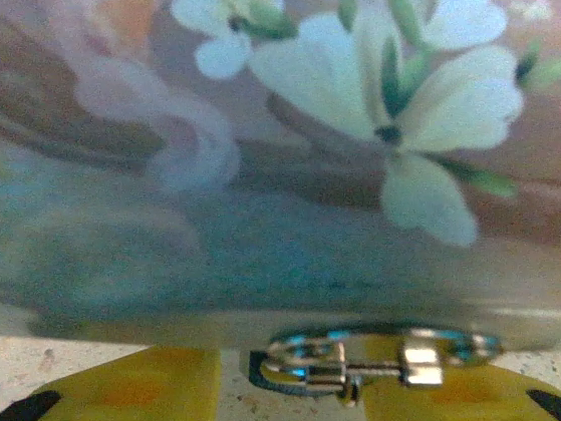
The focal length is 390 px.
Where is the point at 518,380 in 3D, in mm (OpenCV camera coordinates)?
(40, 29, 66)

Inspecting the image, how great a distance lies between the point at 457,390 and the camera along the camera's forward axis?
0.072m

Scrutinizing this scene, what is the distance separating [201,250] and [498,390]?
5.4cm

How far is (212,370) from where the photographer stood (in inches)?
3.43

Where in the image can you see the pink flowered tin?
(292, 131)

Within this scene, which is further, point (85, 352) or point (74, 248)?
point (85, 352)

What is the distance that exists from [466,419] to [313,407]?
0.179ft

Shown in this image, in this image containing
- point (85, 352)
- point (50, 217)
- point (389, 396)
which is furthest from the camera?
point (85, 352)

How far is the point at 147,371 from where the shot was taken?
0.072m

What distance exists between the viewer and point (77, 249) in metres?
0.050

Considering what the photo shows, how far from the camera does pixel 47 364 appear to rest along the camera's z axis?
0.105 m

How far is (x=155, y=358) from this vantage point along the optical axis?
0.077 meters

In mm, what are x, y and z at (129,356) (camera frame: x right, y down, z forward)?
(-30, 29, 78)

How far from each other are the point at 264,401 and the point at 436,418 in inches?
2.32

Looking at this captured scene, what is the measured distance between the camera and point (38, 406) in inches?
2.42

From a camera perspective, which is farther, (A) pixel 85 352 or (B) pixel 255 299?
(A) pixel 85 352

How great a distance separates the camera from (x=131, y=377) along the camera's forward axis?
0.072 meters
